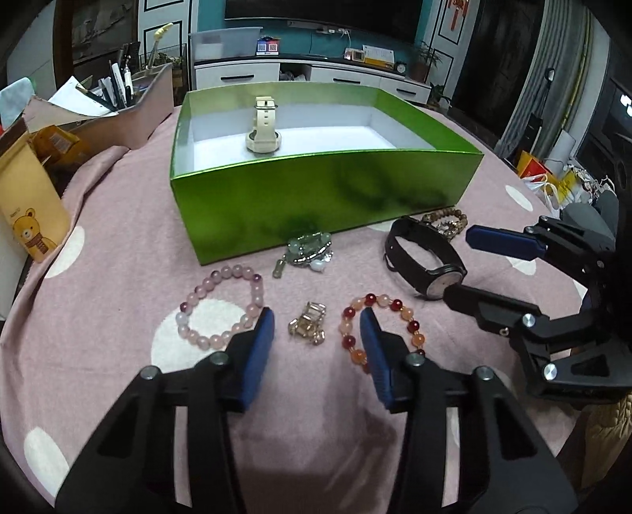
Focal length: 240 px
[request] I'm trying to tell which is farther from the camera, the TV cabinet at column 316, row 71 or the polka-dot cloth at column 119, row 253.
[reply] the TV cabinet
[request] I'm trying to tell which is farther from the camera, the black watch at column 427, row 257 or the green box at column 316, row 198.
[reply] the black watch
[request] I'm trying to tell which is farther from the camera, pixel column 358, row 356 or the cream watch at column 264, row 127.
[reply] the cream watch at column 264, row 127
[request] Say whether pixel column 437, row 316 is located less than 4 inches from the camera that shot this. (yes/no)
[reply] no
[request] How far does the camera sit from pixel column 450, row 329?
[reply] 15.0 centimeters
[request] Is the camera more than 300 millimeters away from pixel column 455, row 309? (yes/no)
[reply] no
